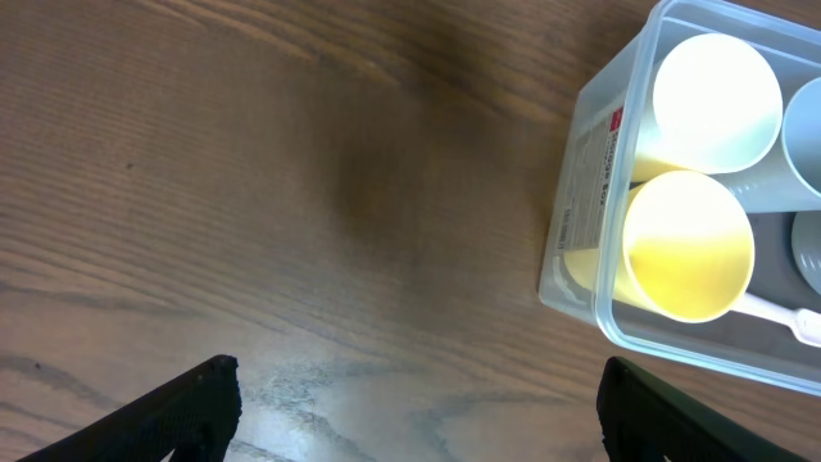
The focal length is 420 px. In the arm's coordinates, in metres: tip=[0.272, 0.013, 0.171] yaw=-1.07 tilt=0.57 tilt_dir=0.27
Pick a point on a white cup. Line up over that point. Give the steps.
White cup: pixel (711, 117)
Going straight down, the gripper lands at: (371, 309)
Gap right in the picture: about 0.176 m
Gap up in the picture: about 0.110 m
Picture right, in the arm's axes = (cos(yaw), sin(yaw)) = (cos(-1.07), sin(-1.07)) = (0.480, -0.877)
Picture up, in the arm's axes = (-sin(yaw), cos(yaw)) = (0.877, 0.480)
Move = gap right * picture right + gap up * picture up = 0.176 * (0.480, -0.877) + 0.110 * (0.877, 0.480) = (0.181, -0.102) m
New position = tip + move = (0.272, 0.013) + (0.181, -0.102) = (0.453, -0.089) m
Length of the move = sqrt(0.181^2 + (-0.102)^2) = 0.208 m
Already lined up (within 0.02 m)? 0.208 >= 0.02, so no
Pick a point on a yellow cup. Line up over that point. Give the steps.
Yellow cup: pixel (688, 248)
Going straight down, the gripper lands at: (371, 309)
Gap right in the picture: about 0.180 m
Gap up in the picture: about 0.041 m
Picture right, in the arm's axes = (cos(yaw), sin(yaw)) = (cos(-1.07), sin(-1.07)) = (0.480, -0.877)
Picture up, in the arm's axes = (-sin(yaw), cos(yaw)) = (0.877, 0.480)
Move = gap right * picture right + gap up * picture up = 0.180 * (0.480, -0.877) + 0.041 * (0.877, 0.480) = (0.122, -0.138) m
New position = tip + move = (0.272, 0.013) + (0.122, -0.138) = (0.394, -0.125) m
Length of the move = sqrt(0.122^2 + (-0.138)^2) = 0.184 m
Already lined up (within 0.02 m)? 0.184 >= 0.02, so no
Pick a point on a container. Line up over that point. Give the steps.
Container: pixel (739, 345)
Going straight down, the gripper lands at: (371, 309)
Gap right in the picture: about 0.275 m
Gap up in the picture: about -0.027 m
Picture right, in the arm's axes = (cos(yaw), sin(yaw)) = (cos(-1.07), sin(-1.07)) = (0.480, -0.877)
Picture up, in the arm's axes = (-sin(yaw), cos(yaw)) = (0.877, 0.480)
Move = gap right * picture right + gap up * picture up = 0.275 * (0.480, -0.877) + (-0.027) * (0.877, 0.480) = (0.108, -0.254) m
New position = tip + move = (0.272, 0.013) + (0.108, -0.254) = (0.380, -0.241) m
Length of the move = sqrt(0.108^2 + (-0.254)^2) = 0.276 m
Already lined up (within 0.02 m)? 0.276 >= 0.02, so no
